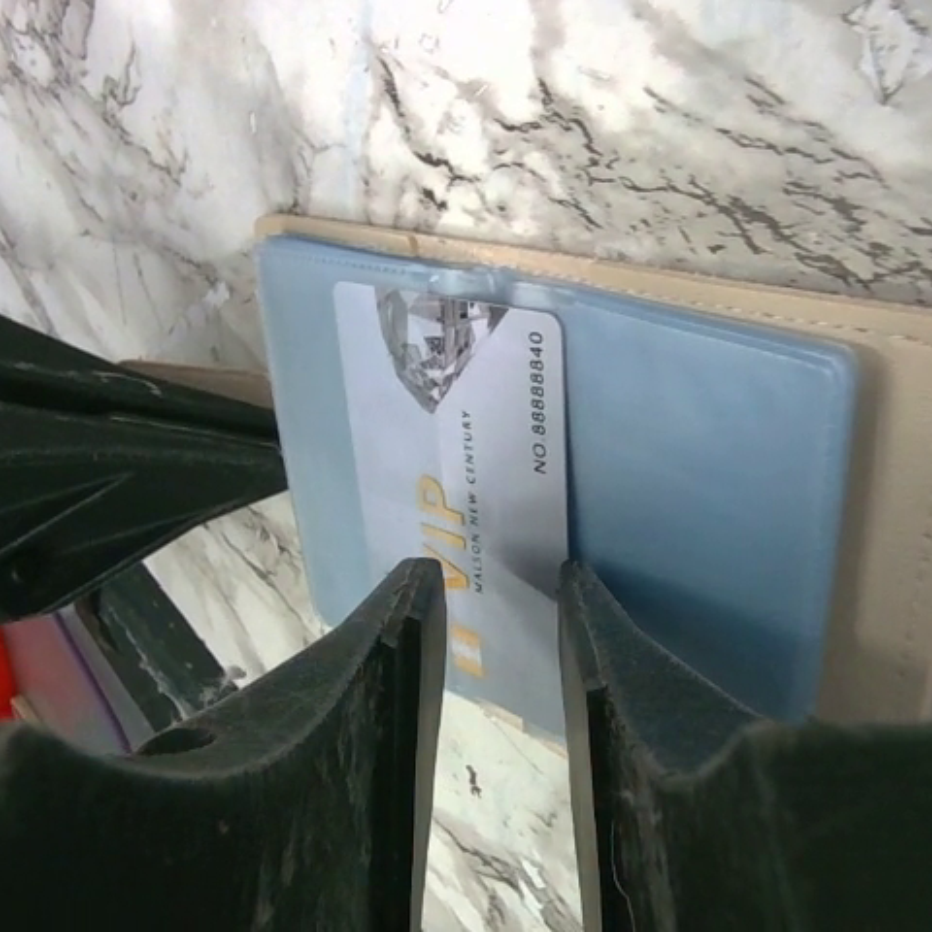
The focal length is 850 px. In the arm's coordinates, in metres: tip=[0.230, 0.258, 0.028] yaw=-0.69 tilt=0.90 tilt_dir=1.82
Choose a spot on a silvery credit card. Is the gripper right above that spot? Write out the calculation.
Silvery credit card: pixel (468, 418)
Going straight down, the gripper lands at: (525, 565)
Gap right in the image: about -0.012 m
Gap up in the image: about 0.025 m
Image right, in the arm's axes = (cos(yaw), sin(yaw)) = (cos(-0.69), sin(-0.69)) = (0.771, -0.637)
Image up, in the arm's axes = (-sin(yaw), cos(yaw)) = (0.637, 0.771)
Move = gap right * image right + gap up * image up = -0.012 * (0.771, -0.637) + 0.025 * (0.637, 0.771) = (0.007, 0.027) m
New position = tip + move = (0.230, 0.258) + (0.007, 0.027) = (0.237, 0.285) m
Length of the move = sqrt(0.007^2 + 0.027^2) = 0.028 m
Lined up (within 0.02 m)? 0.028 >= 0.02, so no
